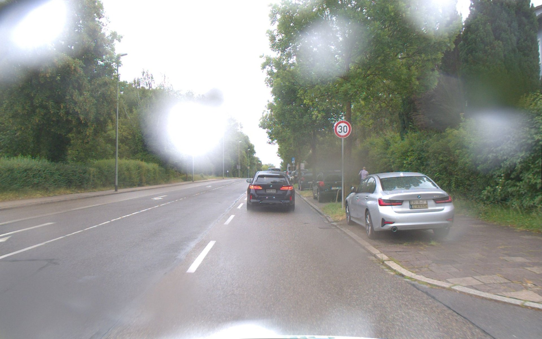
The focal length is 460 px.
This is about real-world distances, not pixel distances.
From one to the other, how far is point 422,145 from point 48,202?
18343 mm

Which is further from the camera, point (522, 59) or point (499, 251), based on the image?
point (522, 59)

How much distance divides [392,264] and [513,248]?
8.66 feet

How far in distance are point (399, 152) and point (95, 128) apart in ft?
64.2

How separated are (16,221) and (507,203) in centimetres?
1494

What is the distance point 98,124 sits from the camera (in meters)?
31.7

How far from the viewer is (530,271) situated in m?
6.83

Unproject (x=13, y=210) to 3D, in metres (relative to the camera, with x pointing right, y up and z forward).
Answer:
(-11.16, -1.76, 19.44)

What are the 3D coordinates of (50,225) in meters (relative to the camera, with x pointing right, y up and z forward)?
(-6.11, -1.53, 12.40)

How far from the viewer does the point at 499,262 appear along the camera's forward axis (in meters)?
7.55

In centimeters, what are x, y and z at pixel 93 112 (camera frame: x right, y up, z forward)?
(-1186, 336, 2977)

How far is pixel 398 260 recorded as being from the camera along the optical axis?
783cm

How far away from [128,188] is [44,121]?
1370 cm

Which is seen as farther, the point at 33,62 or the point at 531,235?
the point at 33,62

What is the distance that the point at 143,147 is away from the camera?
186 ft

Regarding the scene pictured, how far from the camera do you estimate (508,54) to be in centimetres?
1821

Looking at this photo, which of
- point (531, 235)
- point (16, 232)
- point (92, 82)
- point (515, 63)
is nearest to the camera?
point (531, 235)

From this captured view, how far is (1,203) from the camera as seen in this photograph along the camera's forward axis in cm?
2190

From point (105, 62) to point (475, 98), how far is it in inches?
1056

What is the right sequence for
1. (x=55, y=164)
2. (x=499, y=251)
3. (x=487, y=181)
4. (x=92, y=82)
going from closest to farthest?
(x=499, y=251), (x=487, y=181), (x=55, y=164), (x=92, y=82)

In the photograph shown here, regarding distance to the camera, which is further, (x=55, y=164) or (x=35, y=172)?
(x=55, y=164)

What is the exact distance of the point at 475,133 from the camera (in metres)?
15.4

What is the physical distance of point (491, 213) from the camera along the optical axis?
13.0 meters
